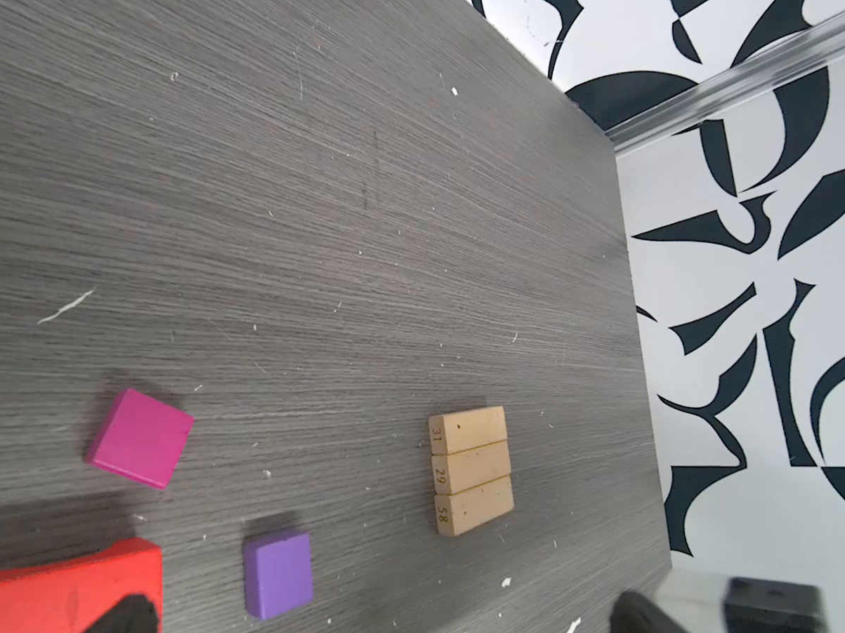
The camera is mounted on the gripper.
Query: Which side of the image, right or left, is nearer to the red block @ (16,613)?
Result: left
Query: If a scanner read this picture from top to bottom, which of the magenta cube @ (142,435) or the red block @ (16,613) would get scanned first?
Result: the magenta cube
